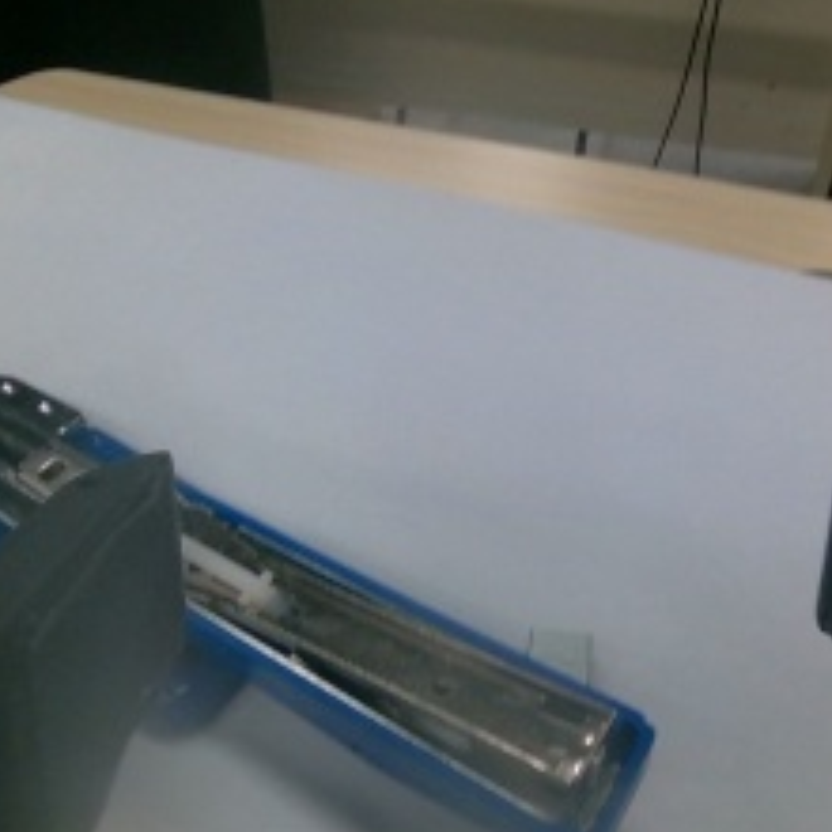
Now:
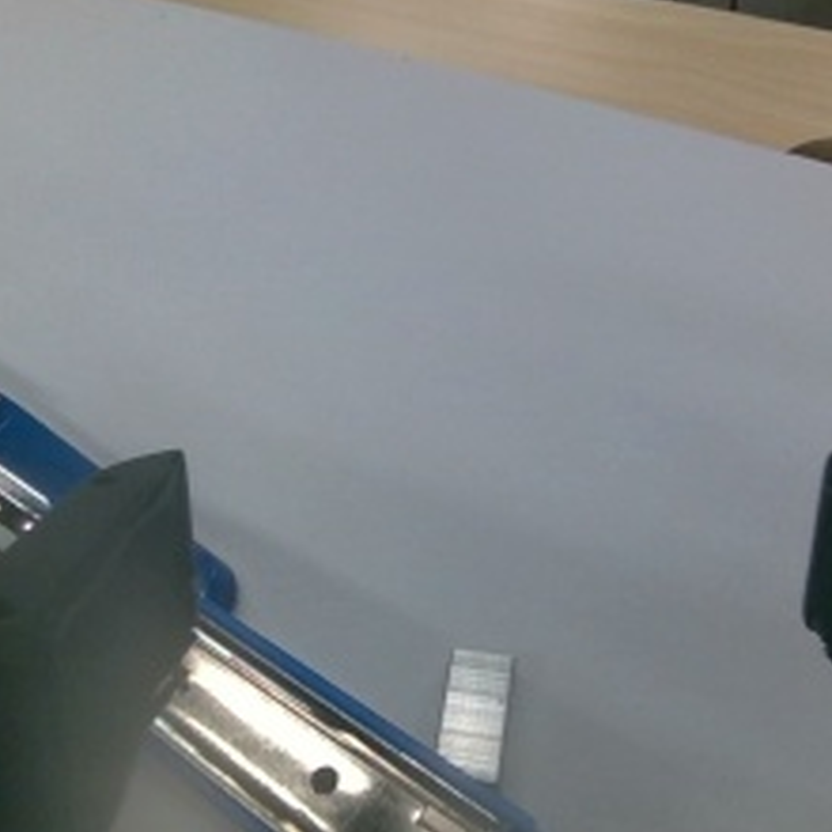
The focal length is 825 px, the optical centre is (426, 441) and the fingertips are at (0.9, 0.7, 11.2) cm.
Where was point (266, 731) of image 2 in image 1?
[384, 648]
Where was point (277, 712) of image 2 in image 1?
[391, 633]
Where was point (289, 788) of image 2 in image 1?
[410, 691]
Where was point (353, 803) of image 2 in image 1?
[469, 701]
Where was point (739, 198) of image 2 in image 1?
[743, 298]
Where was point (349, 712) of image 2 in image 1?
[453, 632]
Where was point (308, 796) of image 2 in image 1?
[429, 696]
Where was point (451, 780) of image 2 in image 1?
[555, 679]
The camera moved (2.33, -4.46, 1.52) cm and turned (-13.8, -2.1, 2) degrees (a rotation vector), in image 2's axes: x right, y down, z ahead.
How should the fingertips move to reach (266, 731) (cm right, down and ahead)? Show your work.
Match in image 1: (384, 648)
Lens distortion: small
Corrected for the turn = (384, 648) rotated by (13.8, 2.1, -2) degrees = (419, 446)
Shift in y = 446 - 731 = -285 px
Pixels from centre = 446 - 441 = 5 px
Depth = (focal length * move down - pixels from centre * move ahead) / shift = (825 * (-4.46) - 5 * 1.52) / (-285) = (-3679.5 - 7.6) / (-285) = -3687.1 / (-285) = 12.9 cm
Right of the camera = (x - centre x) * depth / focal length = (266 - 426) * 12.9 / 825 = -2.5 cm
Down from the camera = (y - centre y) * depth / focal length = (731 - 441) * 12.9 / 825 = 4.5 cm
Offset = (right, down, depth) - fingertips = (-2.5, 4.5, 12.9) - (0.9, 0.7, 11.2) = (-3.4, 3.8, 1.7) cm
Between the fingers? no
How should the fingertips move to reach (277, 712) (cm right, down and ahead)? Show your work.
Match in image 1: (391, 633)
Lens distortion: small
Corrected for the turn = (391, 633) rotated by (13.8, 2.1, -2) degrees = (425, 431)
Shift in y = 431 - 712 = -281 px
Pixels from centre = 431 - 441 = -10 px
Depth = (focal length * move down - pixels from centre * move ahead) / shift = (825 * (-4.46) - (-10) * 1.52) / (-281) = (-3679.5 - (-15.2)) / (-281) = -3664.3 / (-281) = 13.0 cm
Right of the camera = (x - centre x) * depth / focal length = (277 - 426) * 13.0 / 825 = -2.3 cm
Down from the camera = (y - centre y) * depth / focal length = (712 - 441) * 13.0 / 825 = 4.3 cm
Offset = (right, down, depth) - fingertips = (-2.3, 4.3, 13.0) - (0.9, 0.7, 11.2) = (-3.2, 3.6, 1.8) cm
Between the fingers? no
